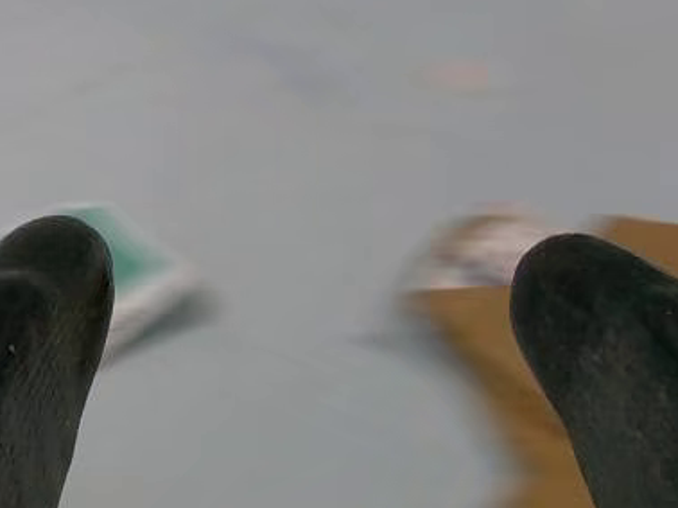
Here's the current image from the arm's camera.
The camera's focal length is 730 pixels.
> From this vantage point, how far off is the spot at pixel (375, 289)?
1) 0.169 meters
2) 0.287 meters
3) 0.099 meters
2)
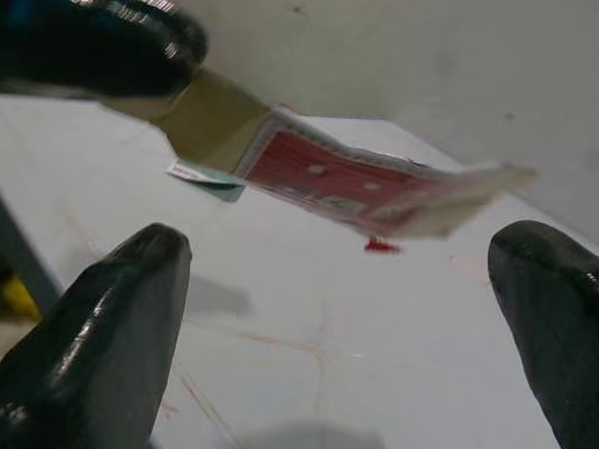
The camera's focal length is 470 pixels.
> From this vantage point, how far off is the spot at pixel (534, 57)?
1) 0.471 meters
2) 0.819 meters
2)
